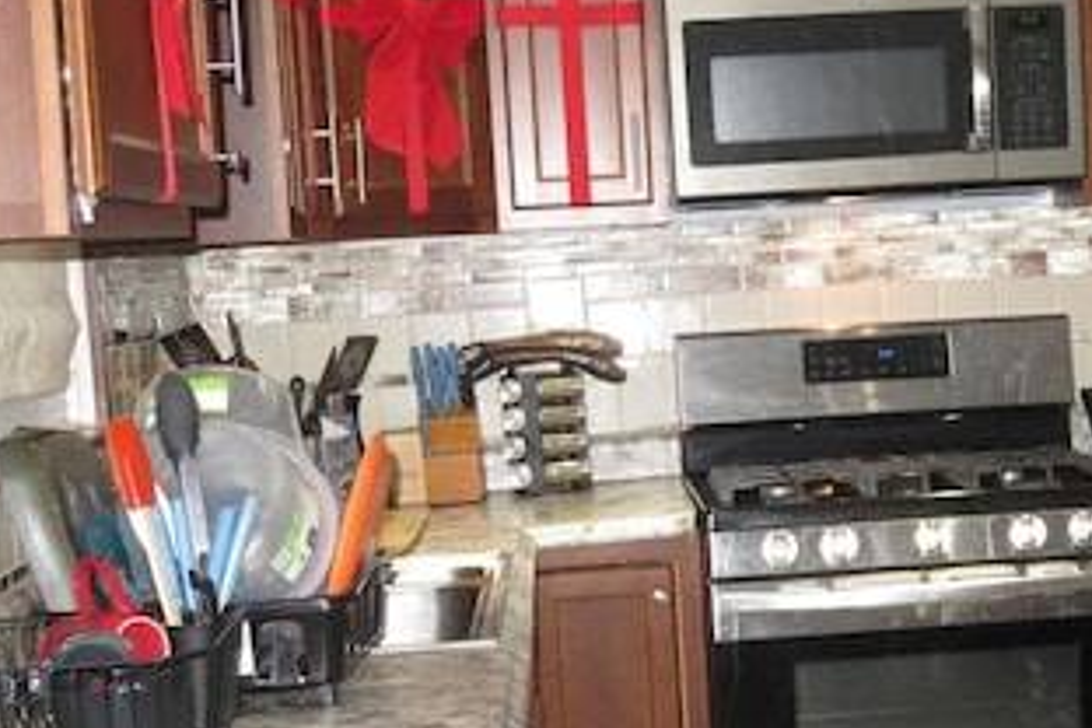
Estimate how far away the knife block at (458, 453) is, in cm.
403.5
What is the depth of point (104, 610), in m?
1.902
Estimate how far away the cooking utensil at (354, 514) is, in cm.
223.2
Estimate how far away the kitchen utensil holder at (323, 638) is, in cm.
211.7
